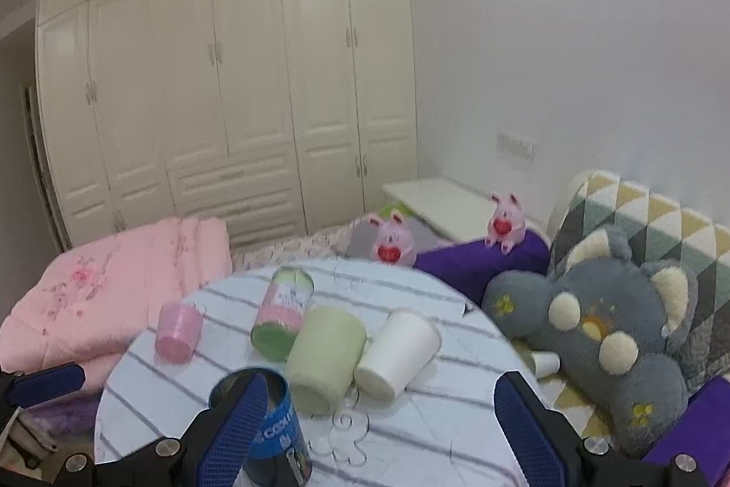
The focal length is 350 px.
[request] Is the white cup at (409, 340) a place that the grey plush toy at (615, 319) reaches by moving closer to the camera or farther from the camera?
[A] farther [B] closer
[reply] B
[request] Please say whether the grey plush toy at (615, 319) appears left or right of the white cup at (409, 340) in the photo.
[A] right [B] left
[reply] A
[request] Is the white cup at (409, 340) under 0.038 m wide?
[A] Yes [B] No
[reply] B
[request] Imagine someone sliding the can at (279, 319) over to the grey plush toy at (615, 319). Right or left, in the image?
[A] right [B] left
[reply] A
[request] To get to the grey plush toy at (615, 319), which way along the depth axis does the can at (279, 319) move, closer to the camera or farther from it?
[A] closer [B] farther
[reply] B
